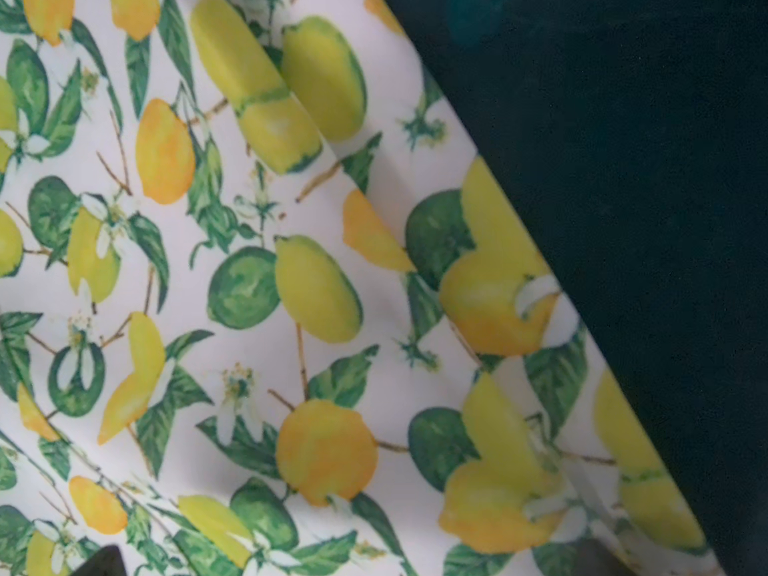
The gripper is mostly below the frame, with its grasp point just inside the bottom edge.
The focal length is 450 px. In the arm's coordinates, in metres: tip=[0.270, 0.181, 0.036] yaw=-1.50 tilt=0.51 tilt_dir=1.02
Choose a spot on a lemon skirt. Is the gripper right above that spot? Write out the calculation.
Lemon skirt: at (91, 178)
Going straight down, the gripper lands at: (365, 526)
Error right in the image ≈ -0.081 m
Error up in the image ≈ 0.079 m
Image right, in the arm's axes = (cos(yaw), sin(yaw)) = (cos(-1.50), sin(-1.50)) = (0.071, -0.997)
Image up, in the arm's axes = (-sin(yaw), cos(yaw)) = (0.997, 0.071)
Move = error right · image right + error up · image up = -0.081 · (0.071, -0.997) + 0.079 · (0.997, 0.071) = (0.073, 0.086) m
New position = tip + move = (0.270, 0.181) + (0.073, 0.086) = (0.343, 0.267) m
Distance to move = √(0.073² + 0.086²) = 0.113 m
Lined up (within 0.02 m)? 0.113 ≥ 0.02, so no
